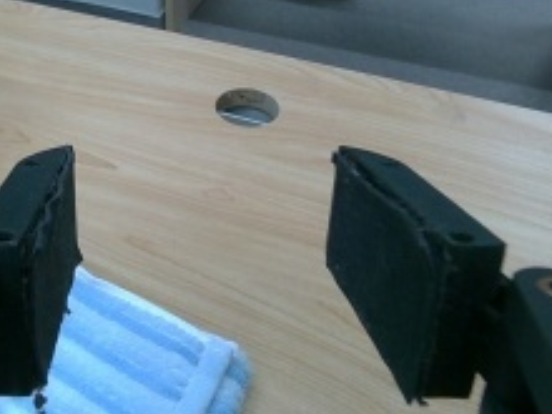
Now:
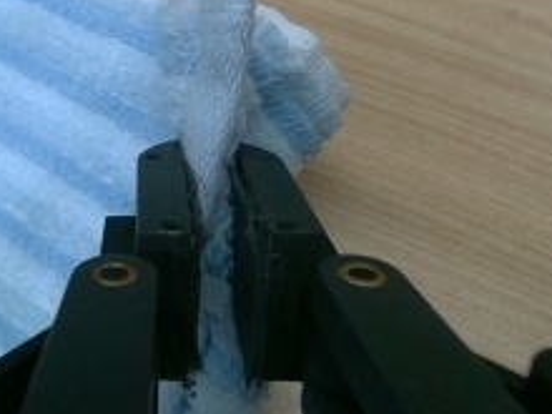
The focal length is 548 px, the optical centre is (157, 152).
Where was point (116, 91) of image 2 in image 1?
[113, 348]
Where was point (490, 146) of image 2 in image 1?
[306, 382]
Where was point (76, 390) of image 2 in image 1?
on the gripper
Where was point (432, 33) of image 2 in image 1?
[280, 313]
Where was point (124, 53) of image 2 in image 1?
[118, 326]
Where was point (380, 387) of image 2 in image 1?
on the gripper
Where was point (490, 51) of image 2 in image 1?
[309, 325]
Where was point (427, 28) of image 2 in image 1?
[278, 310]
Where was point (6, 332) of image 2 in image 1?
out of view
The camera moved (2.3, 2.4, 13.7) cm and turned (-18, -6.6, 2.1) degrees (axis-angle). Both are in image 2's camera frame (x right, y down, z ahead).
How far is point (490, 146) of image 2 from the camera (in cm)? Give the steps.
Match in image 1: (306, 382)
Lens distortion: small
Without the rotation = (306, 382) rotated by (18, 6.6, -2.1) degrees = (368, 196)
Shift in x = 368 - 490 = -122 px
Pixels from centre = 368 - 157 = 211 px
Depth = (focal length * move right - pixels from centre * move ahead) / shift = (548 * 2.3 - 211 * 13.7) / (-122) = (1260.4 - 2890.7) / (-122) = -1630.3 / (-122) = 13.4 cm
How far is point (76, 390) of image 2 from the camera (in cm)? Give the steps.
Match in image 1: it moves with the camera, so can't triangulate
Estimated depth ≈ 5.1 cm
